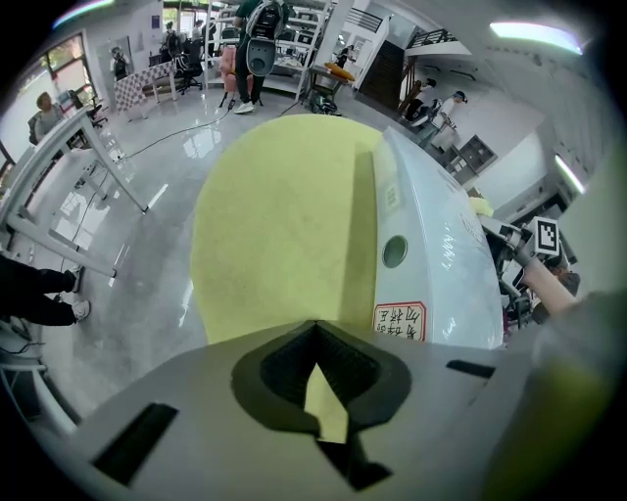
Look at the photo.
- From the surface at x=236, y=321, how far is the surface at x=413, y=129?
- 475.4 centimetres
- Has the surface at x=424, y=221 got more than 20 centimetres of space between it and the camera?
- no
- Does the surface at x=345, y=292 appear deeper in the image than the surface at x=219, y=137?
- no
